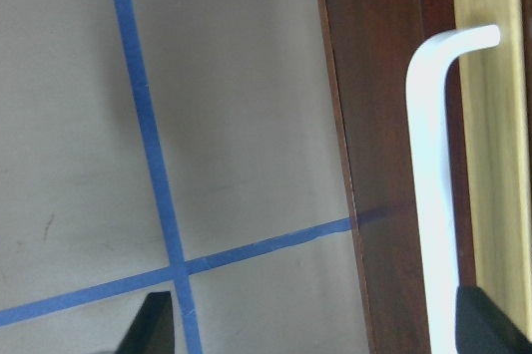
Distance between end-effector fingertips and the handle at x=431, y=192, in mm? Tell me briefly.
Estimated at 57 millimeters.
